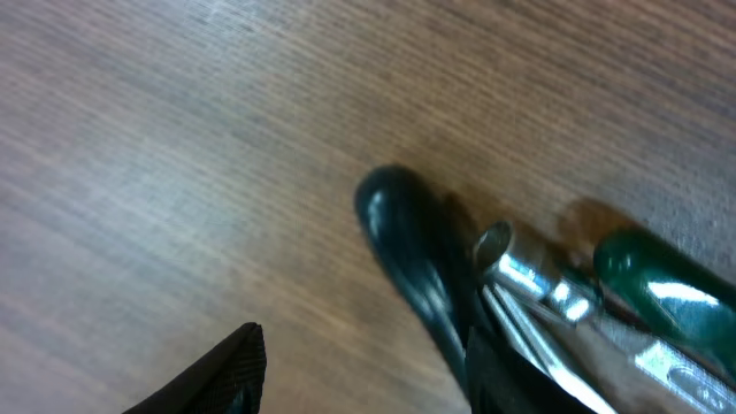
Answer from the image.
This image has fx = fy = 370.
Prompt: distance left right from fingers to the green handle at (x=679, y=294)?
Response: The left-right offset of the green handle at (x=679, y=294) with respect to the end effector is 7.7 centimeters to the right.

